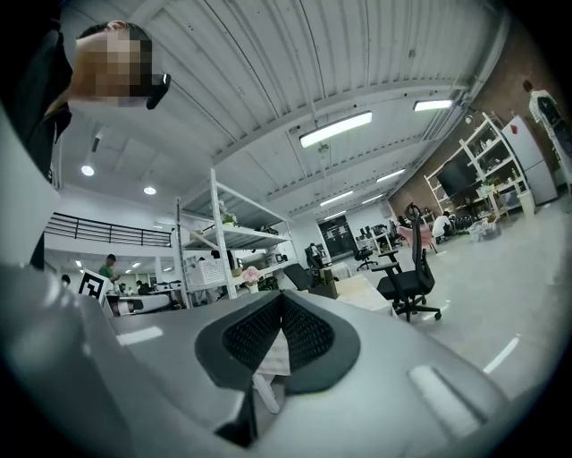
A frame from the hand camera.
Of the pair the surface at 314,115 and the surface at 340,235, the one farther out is the surface at 340,235.
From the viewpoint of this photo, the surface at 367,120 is 1.54 meters away.
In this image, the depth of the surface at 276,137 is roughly 2.02 meters.
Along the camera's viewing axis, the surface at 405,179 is 4.16 meters out.
